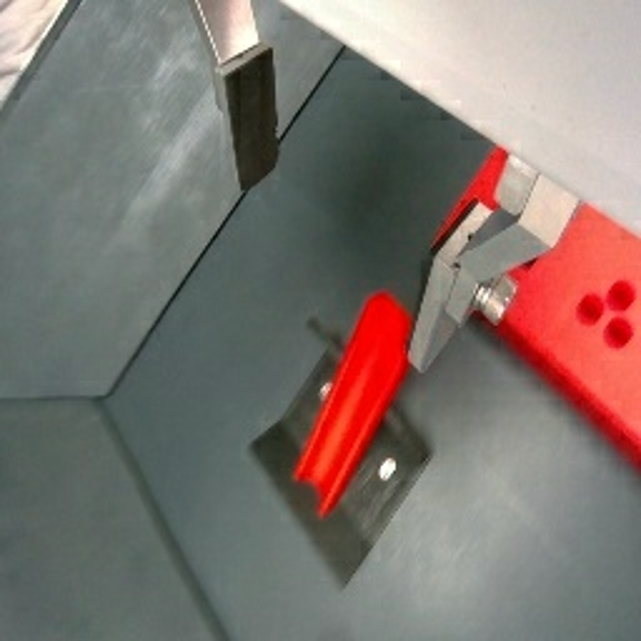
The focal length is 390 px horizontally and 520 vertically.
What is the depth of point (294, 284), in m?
0.407
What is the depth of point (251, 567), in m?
0.369
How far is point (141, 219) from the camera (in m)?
0.419
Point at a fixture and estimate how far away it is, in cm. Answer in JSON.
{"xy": [349, 464], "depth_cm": 30.1}
